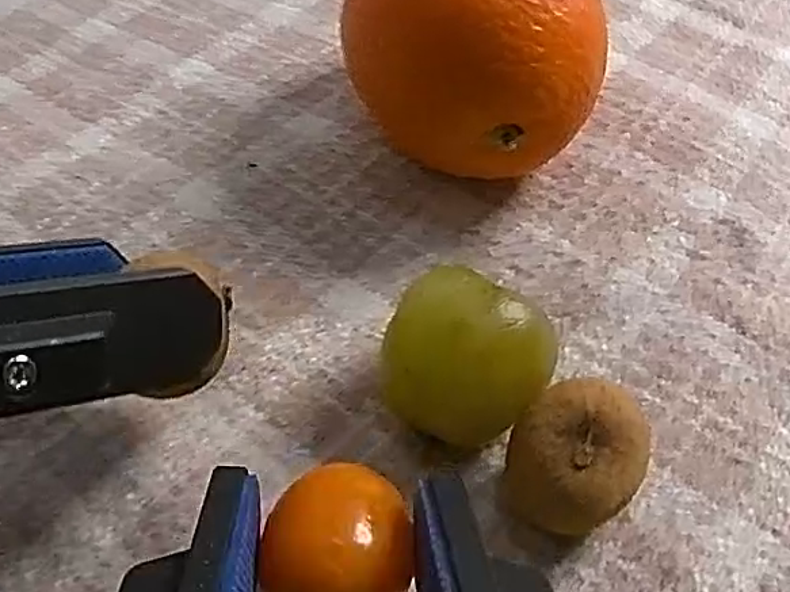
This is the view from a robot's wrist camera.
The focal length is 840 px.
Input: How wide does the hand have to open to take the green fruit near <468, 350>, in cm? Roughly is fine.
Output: 3 centimetres.
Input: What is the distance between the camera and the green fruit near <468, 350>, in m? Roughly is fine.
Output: 0.15 metres.
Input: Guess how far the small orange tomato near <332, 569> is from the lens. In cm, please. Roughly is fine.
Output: 11 centimetres.
